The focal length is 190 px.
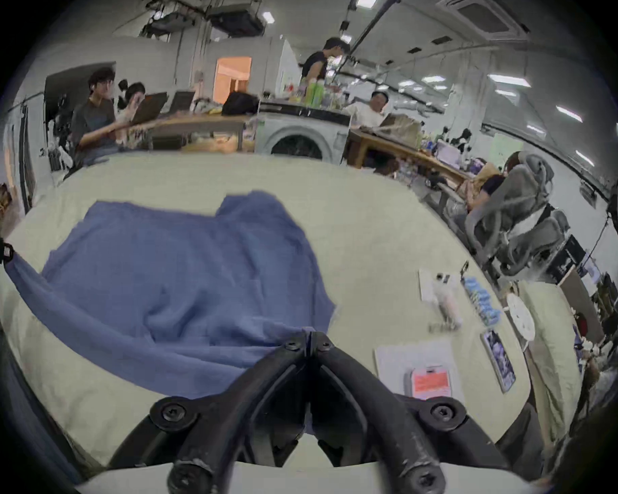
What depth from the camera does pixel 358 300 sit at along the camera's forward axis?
29.2 centimetres

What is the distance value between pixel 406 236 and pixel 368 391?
49.7cm

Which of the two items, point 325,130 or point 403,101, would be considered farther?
point 403,101

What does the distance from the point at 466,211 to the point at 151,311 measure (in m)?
1.46

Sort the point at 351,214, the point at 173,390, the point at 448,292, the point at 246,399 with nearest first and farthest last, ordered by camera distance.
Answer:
the point at 246,399 < the point at 173,390 < the point at 448,292 < the point at 351,214

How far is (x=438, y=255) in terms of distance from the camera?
44.7cm

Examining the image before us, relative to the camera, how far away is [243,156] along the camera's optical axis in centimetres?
81.4

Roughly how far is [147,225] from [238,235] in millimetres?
214

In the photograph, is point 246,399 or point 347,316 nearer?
point 246,399

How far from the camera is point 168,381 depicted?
0.13 meters

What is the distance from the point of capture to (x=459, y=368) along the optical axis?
20.8 cm

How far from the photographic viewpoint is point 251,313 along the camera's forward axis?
230mm

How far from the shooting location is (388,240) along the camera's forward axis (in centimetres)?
44.2

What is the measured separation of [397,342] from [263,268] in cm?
23.1

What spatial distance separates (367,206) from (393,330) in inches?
16.13

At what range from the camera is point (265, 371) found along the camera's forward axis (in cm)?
6.9

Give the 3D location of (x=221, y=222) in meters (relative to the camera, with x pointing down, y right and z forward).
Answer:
(-0.046, -0.163, 0.336)

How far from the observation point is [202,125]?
89.2cm

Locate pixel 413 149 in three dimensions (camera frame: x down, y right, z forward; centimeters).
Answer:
(-68.5, 73.1, 111.4)

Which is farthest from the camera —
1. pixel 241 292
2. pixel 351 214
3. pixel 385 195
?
pixel 385 195

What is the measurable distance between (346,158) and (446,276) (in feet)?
3.74

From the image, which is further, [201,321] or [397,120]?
[397,120]

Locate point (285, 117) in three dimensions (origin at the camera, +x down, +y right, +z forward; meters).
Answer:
(-0.795, -0.143, 1.001)
